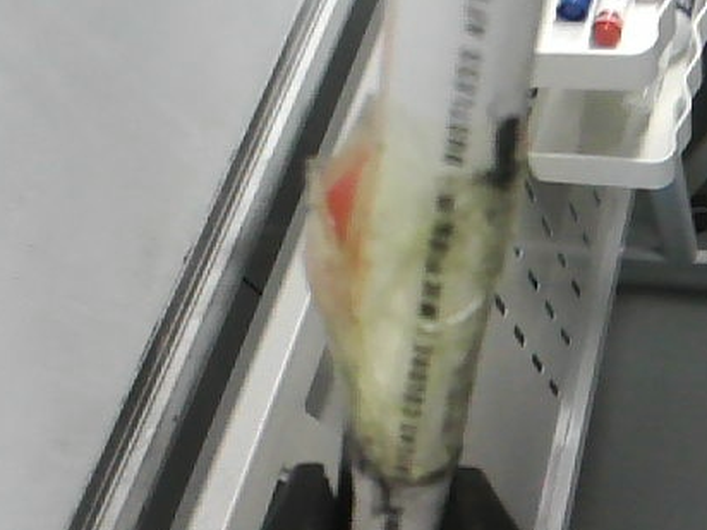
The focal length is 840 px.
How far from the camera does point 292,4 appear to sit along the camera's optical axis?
0.274 meters

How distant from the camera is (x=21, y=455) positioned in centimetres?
19.6

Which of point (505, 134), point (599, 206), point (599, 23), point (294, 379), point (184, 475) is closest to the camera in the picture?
point (505, 134)

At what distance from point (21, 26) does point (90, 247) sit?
0.052m

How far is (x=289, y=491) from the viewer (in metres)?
0.102

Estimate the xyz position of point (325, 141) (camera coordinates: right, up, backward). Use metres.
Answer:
(-0.010, 0.044, -0.302)

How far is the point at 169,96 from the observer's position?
22.9 cm

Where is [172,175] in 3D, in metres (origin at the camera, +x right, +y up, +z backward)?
(-0.049, 0.024, -0.231)

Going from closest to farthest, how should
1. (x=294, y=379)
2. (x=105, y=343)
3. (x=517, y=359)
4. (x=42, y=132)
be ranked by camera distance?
(x=42, y=132), (x=105, y=343), (x=294, y=379), (x=517, y=359)

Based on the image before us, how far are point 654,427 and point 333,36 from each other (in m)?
0.855

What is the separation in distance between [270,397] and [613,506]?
0.822 metres

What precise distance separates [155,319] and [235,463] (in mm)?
61

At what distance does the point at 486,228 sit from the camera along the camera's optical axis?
86 mm

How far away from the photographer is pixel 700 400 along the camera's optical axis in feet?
3.285

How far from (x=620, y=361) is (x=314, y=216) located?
1035 mm

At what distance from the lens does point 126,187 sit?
0.217 m

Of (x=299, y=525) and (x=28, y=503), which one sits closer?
(x=299, y=525)

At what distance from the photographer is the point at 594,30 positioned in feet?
1.359

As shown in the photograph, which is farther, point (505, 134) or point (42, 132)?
point (42, 132)

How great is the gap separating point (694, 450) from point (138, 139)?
3.009 ft

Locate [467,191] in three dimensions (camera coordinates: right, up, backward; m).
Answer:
(0.011, 0.007, -0.083)

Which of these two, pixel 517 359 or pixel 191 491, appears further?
pixel 517 359

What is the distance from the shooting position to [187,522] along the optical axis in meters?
0.255
